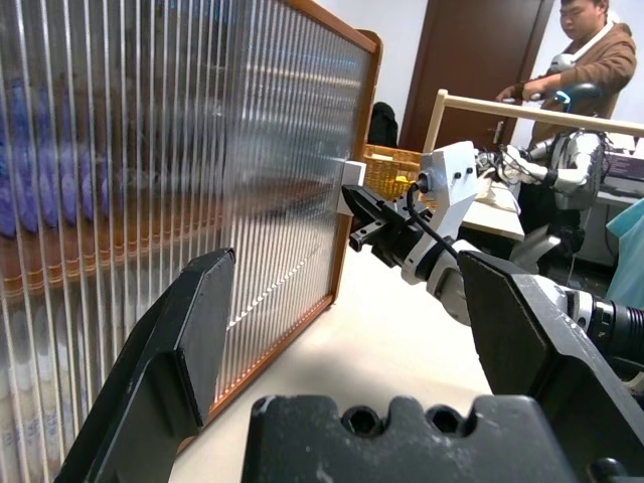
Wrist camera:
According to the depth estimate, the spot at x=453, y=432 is 6.0cm from the camera.
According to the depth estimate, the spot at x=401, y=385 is 38.4cm from the camera.
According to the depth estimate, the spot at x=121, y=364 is 6.6cm from the camera.
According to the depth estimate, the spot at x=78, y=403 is 18.4cm from the camera.
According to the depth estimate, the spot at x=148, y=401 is 6.5cm from the camera.
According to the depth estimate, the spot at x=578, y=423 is 6.7cm from the camera.
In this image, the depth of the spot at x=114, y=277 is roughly 18.4cm.
